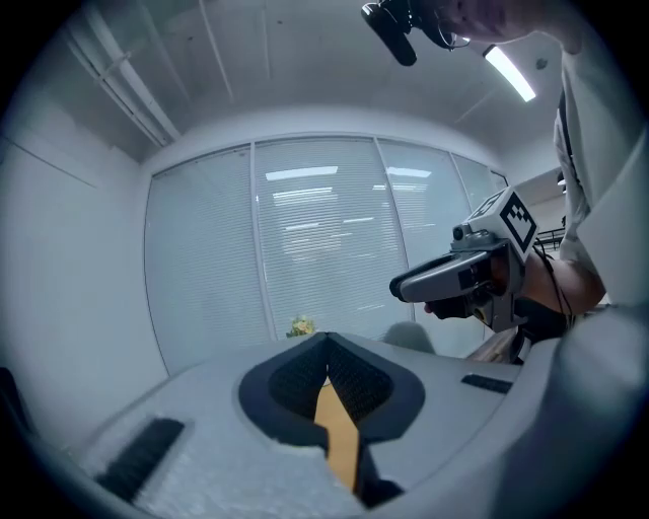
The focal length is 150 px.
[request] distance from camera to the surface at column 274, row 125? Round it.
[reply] Seen from the camera, the surface at column 274, row 125 lies at a depth of 1.08 m.
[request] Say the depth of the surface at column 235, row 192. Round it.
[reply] The estimated depth of the surface at column 235, row 192 from the camera is 1.01 m.
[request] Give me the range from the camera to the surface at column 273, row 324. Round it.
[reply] Measured from the camera, the surface at column 273, row 324 is 0.96 m away.
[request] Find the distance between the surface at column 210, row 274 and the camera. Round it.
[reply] The camera depth at the surface at column 210, row 274 is 0.93 m.
